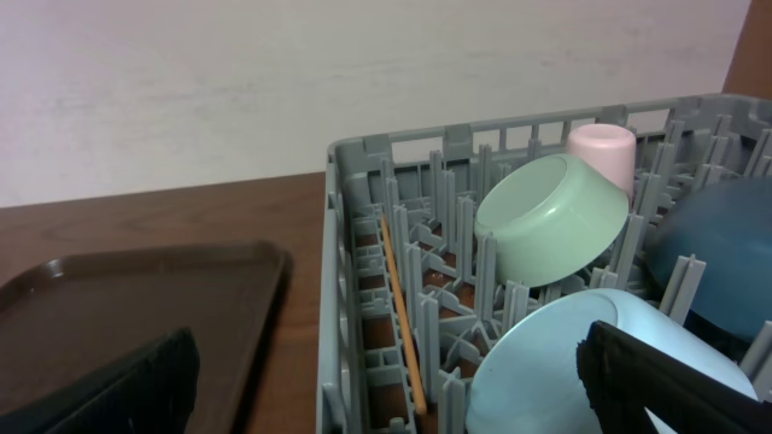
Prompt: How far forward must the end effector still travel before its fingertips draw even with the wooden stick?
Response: About 136 mm.

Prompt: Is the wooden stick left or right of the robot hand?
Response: Confirmed: right.

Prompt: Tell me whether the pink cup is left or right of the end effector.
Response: right

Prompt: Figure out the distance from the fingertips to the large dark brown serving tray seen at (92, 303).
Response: That's about 440 mm.

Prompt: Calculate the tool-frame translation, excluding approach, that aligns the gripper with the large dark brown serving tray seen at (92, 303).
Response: Go 307 mm left and 182 mm down.

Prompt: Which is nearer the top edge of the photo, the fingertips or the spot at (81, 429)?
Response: The fingertips are closer to the top edge than the spot at (81, 429).

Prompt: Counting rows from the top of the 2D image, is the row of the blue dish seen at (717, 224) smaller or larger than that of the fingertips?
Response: The row number is smaller for the blue dish seen at (717, 224).

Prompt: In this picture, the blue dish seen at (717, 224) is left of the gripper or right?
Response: right

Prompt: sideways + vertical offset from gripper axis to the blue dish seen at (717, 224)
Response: The gripper should go 213 mm right and 37 mm down.

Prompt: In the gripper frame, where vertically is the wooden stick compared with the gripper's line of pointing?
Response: The wooden stick is 135 mm down.

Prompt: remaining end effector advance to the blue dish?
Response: Approx. 153 mm.

